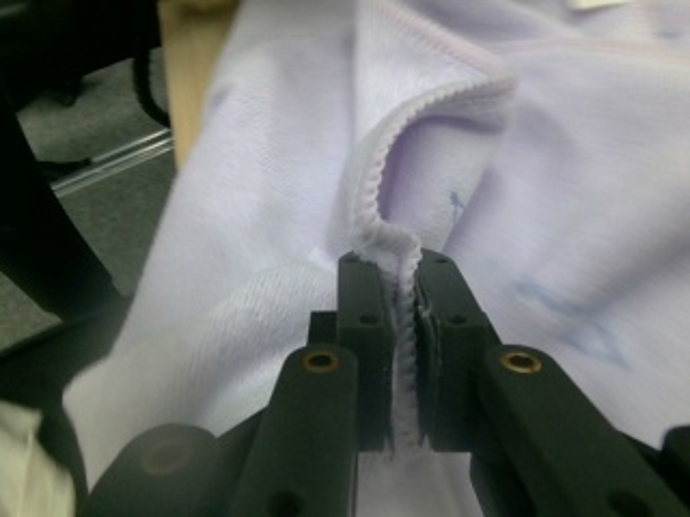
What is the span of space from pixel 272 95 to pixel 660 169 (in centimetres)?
14.6

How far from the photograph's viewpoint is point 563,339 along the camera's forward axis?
0.15 meters

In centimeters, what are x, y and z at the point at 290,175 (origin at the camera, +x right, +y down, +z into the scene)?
(-2.1, -3.1, 17.6)

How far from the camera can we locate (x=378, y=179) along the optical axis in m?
0.13

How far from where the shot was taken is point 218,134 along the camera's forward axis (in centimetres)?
18.1

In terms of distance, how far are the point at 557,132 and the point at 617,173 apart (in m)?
0.03

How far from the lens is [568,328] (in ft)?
0.48

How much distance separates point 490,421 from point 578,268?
9.7cm

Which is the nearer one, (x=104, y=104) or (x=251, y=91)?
(x=251, y=91)

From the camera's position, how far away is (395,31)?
0.18 m

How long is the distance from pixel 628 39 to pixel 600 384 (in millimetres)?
154

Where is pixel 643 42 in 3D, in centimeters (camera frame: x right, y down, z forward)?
(12.7, -9.2, 19.6)

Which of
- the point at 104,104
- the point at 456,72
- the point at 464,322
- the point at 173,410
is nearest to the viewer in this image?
the point at 464,322

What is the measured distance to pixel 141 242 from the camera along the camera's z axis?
1.10 metres

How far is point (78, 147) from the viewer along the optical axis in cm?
130.6

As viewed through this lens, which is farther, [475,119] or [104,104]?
[104,104]

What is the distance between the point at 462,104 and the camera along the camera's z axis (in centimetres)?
16.2
